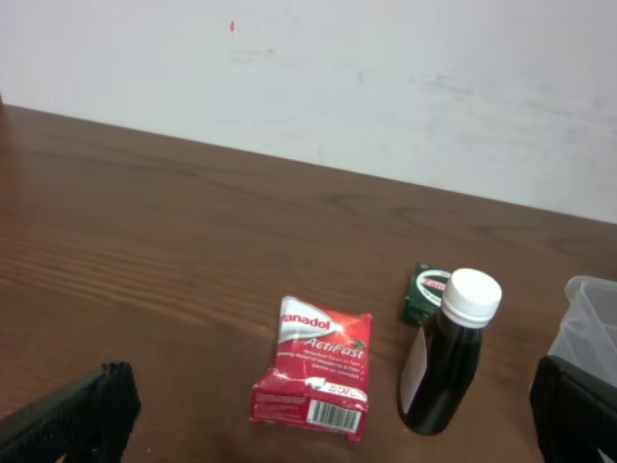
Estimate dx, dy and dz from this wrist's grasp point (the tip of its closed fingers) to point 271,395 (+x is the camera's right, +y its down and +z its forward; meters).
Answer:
(-0.025, 0.066, 0.159)

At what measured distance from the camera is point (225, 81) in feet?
1.916

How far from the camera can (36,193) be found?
0.460 meters

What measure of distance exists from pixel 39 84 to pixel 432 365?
68.3 centimetres

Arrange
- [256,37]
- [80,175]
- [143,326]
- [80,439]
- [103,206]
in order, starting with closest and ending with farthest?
[80,439]
[143,326]
[103,206]
[80,175]
[256,37]

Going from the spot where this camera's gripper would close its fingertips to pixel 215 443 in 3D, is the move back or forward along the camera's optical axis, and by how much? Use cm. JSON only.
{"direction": "forward", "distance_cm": 15.6}

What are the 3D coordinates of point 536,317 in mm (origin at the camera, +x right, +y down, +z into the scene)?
(220, 82, 391)

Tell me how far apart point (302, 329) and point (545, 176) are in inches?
18.46

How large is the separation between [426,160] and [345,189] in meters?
0.130

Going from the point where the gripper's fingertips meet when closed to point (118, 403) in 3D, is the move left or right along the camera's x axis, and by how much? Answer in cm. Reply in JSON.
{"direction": "left", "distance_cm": 4.3}

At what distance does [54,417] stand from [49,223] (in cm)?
40.9

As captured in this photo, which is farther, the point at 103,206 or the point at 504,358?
the point at 103,206

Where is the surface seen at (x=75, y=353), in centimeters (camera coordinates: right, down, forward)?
(-16.1, 8.4, 29.3)

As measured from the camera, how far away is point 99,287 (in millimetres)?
351

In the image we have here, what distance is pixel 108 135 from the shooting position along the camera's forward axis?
61.4 centimetres

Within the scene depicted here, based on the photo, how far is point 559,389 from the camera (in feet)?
0.270

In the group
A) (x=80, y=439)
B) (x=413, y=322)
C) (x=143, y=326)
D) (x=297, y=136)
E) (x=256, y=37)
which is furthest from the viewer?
(x=297, y=136)

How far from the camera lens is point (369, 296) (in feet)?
1.263

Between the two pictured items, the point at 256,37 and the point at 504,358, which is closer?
the point at 504,358

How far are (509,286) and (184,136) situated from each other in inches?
19.37

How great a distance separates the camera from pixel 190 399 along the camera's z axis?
274mm

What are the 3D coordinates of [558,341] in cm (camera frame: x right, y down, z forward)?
(16.6, 7.3, 26.7)

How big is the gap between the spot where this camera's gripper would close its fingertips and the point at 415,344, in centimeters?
19.2

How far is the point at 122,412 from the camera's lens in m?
0.091

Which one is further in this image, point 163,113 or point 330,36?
point 163,113

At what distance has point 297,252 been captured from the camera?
429 millimetres
